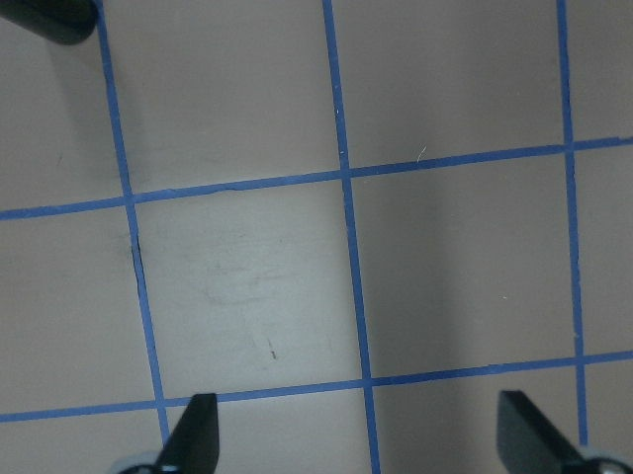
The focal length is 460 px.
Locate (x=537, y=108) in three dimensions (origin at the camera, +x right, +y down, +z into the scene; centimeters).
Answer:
(23.0, -13.6, 48.6)

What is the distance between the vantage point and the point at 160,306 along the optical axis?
1.703 feet

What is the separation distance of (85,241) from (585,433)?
60.9cm

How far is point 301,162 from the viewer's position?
0.498 metres

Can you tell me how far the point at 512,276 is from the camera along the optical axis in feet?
1.660

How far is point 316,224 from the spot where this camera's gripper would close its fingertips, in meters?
0.352

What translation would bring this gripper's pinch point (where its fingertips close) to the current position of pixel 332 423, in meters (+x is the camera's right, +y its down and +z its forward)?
(0.002, 0.158, 0.369)

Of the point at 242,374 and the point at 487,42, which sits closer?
the point at 487,42

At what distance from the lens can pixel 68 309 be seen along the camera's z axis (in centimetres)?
52.2

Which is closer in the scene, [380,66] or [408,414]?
[380,66]

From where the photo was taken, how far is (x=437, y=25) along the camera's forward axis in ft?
1.573

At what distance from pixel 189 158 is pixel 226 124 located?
0.179ft

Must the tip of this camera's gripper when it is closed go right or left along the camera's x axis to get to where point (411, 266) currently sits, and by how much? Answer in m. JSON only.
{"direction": "right", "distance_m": 0.089}

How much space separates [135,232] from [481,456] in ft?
1.546

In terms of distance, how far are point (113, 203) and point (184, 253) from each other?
9.5 centimetres

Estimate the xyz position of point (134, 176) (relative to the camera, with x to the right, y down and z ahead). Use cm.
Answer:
(-20.6, -6.6, 50.4)

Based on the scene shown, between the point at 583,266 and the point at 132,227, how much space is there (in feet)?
1.644

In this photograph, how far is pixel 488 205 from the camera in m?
0.498

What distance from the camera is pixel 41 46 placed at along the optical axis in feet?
1.615

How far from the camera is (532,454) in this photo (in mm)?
122

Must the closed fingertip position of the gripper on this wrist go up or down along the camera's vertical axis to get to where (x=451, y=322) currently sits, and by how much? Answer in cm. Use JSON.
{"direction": "down", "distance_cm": 3.8}

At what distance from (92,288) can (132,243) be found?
0.232 ft

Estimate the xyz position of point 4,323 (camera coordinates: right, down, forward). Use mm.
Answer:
(-365, 101, 525)

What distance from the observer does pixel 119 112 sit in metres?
0.497
